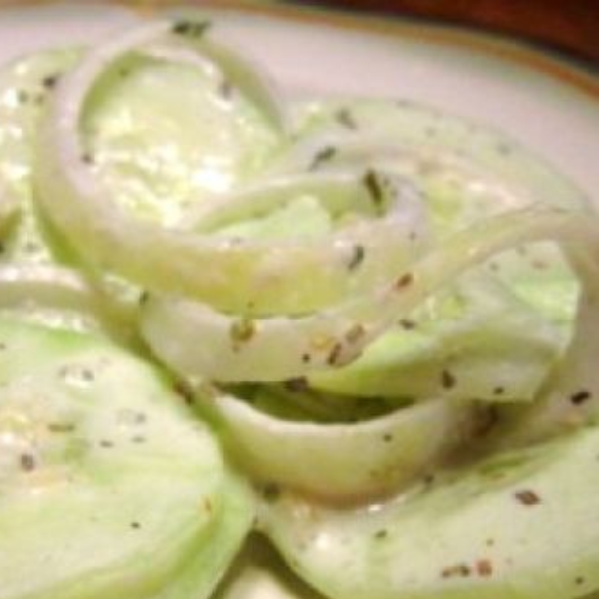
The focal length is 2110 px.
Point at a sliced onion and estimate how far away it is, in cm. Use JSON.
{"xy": [187, 247], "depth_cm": 22.9}
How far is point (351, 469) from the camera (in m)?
0.224
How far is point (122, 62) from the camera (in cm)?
27.0
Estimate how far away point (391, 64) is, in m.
0.305
